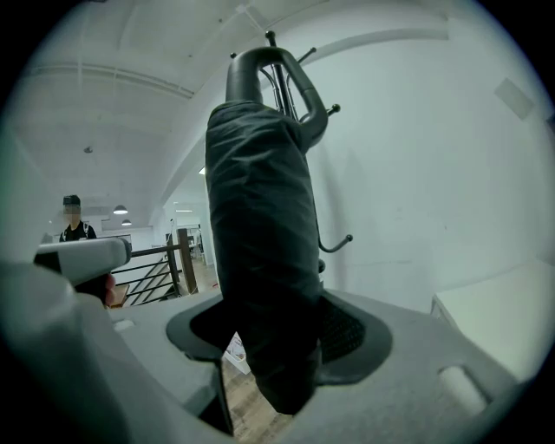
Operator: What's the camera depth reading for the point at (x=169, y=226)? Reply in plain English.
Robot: From where the picture was taken, the point at (x=169, y=226) is about 146.6 inches away.
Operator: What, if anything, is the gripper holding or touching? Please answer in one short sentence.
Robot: The gripper appears to be holding a folded black umbrella with a looped handle.
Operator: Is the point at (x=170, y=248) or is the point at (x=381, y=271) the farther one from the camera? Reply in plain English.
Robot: Of the point at (x=170, y=248) and the point at (x=381, y=271), the one farther from the camera is the point at (x=170, y=248).
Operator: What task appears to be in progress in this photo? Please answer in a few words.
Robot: Handling a folded umbrella near a rack.
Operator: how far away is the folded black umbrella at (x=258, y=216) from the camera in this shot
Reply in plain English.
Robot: The photo places the folded black umbrella at (x=258, y=216) at a depth of 2.7 inches.
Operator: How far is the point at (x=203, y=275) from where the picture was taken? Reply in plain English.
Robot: The distance from the camera to the point at (x=203, y=275) is 140.9 inches.
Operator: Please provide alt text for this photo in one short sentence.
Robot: A wide-angle gripper view shows a folded dark umbrella in front of a black coat rack in a white-walled room.
